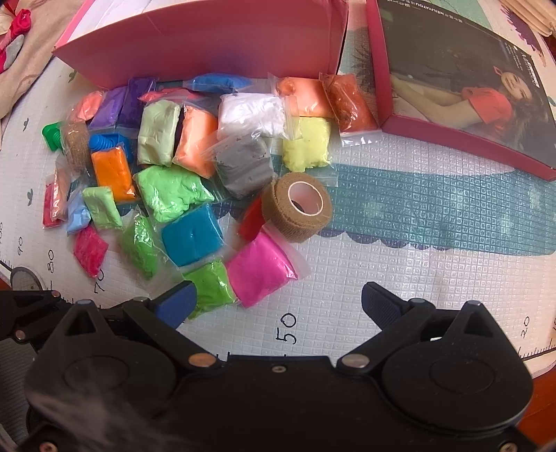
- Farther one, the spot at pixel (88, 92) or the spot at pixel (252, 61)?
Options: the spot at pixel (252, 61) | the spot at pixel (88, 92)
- the spot at pixel (88, 92)
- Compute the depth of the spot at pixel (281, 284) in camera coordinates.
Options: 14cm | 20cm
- 20cm
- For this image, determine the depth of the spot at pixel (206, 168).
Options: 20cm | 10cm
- 20cm
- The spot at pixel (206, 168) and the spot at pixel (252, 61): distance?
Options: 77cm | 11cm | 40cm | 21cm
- 11cm
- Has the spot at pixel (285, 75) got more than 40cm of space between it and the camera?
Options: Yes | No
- No
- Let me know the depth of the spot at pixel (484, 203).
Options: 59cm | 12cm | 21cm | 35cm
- 21cm
